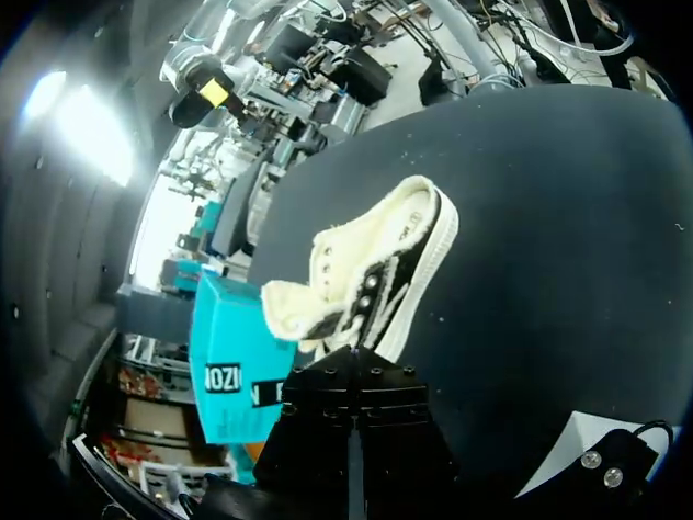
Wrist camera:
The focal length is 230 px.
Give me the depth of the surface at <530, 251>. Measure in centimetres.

Approx. 16.2 cm

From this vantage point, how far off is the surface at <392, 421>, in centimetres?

Approx. 6.2 cm

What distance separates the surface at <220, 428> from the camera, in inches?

Approx. 11.1 in

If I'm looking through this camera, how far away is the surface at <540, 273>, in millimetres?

Approx. 150 mm

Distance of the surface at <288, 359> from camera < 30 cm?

No

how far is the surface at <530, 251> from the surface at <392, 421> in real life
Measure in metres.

Approx. 0.191 m

